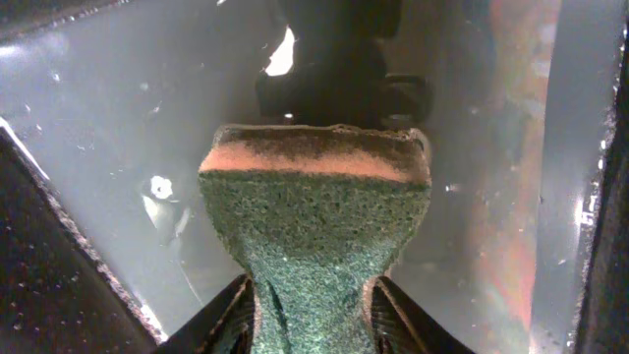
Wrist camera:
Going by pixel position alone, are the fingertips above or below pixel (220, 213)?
below
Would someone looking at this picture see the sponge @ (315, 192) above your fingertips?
yes
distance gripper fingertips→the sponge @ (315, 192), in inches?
around 1.5 inches
